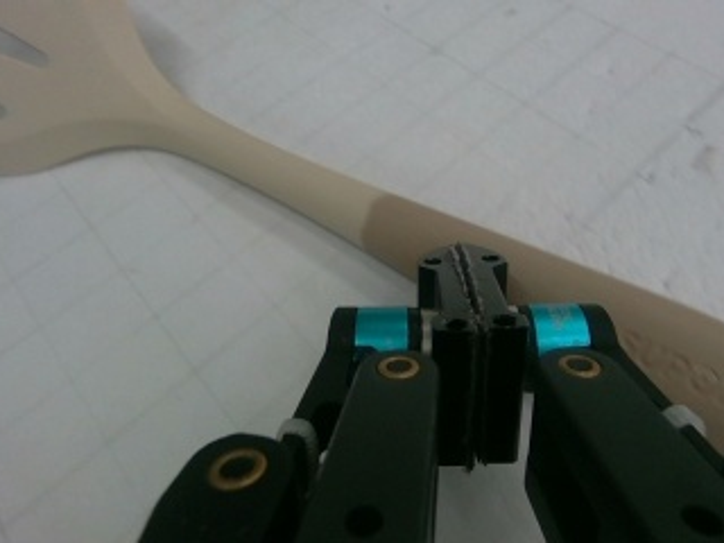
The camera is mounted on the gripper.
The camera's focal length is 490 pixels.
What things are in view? A beige slotted utensil, a black gripper with teal parts, and a white surface with faint lines.
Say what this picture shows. A black robotic gripper is in front of a beige kitchen utensil lying on a white surface.
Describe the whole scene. A beige utensil with a slotted head and a darker brown grip lies diagonally across a white surface marked with faint lines. In the foreground, a black gripper with teal accents and brass-coloured rings has its jaws closed near the handle.
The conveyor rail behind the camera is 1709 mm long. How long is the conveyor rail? 1709 mm
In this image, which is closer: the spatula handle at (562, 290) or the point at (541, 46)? spatula handle at (562, 290)
